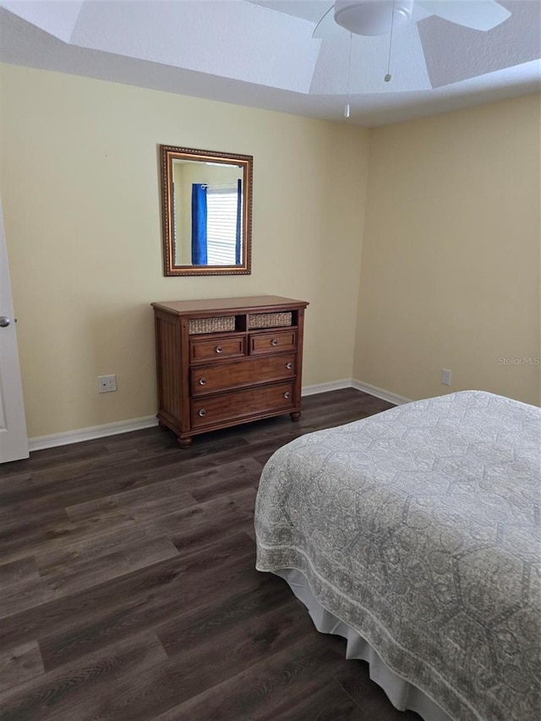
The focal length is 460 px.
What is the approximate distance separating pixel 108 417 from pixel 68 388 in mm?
356

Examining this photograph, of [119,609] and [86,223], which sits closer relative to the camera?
[119,609]

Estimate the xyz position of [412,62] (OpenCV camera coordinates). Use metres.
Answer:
(0.86, -1.80, 2.79)

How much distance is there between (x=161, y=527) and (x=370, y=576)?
4.01ft

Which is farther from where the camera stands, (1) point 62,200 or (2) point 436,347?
(2) point 436,347

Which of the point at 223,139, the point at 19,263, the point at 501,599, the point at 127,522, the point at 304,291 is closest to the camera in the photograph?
the point at 501,599

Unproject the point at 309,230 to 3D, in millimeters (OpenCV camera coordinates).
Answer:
(334, -1107, 3916)

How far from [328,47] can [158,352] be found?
2270 mm

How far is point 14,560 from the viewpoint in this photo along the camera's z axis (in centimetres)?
203

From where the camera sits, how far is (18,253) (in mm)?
2781

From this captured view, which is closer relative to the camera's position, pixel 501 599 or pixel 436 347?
pixel 501 599

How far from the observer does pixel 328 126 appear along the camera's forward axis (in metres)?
3.77

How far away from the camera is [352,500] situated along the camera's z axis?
149 cm

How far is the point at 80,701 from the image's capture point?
4.73 ft

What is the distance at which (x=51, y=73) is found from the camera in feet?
8.73

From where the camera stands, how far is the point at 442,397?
2322mm

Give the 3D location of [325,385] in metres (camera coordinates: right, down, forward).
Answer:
(0.52, 0.24, 4.39)

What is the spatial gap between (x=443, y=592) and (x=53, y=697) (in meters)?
1.25

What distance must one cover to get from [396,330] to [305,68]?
211cm

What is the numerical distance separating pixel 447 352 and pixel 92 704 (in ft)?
10.2

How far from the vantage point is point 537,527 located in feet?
4.13

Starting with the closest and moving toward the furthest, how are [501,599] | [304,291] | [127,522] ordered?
1. [501,599]
2. [127,522]
3. [304,291]

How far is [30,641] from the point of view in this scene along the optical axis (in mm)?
1645
